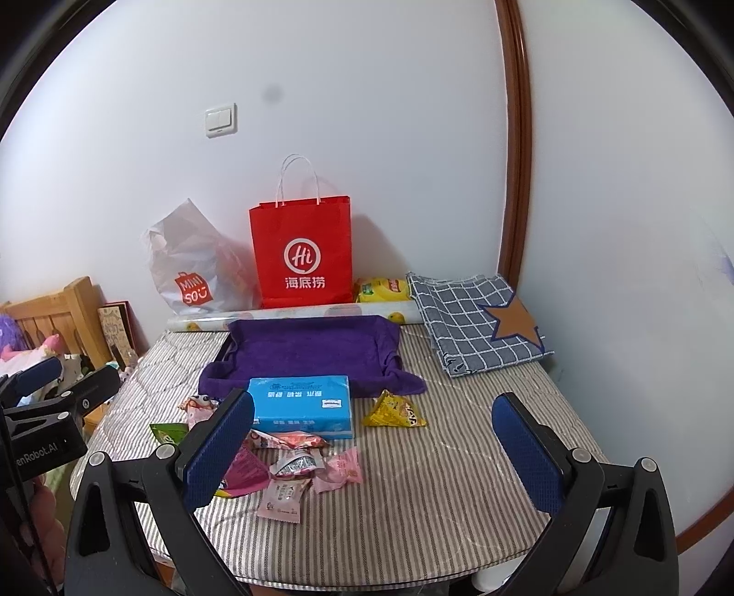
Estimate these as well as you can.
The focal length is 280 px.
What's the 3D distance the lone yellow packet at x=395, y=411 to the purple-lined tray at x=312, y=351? 23.8 centimeters
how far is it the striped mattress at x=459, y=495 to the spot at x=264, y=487 24.9 centimeters
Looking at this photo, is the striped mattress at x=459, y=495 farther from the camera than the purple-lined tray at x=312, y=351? no
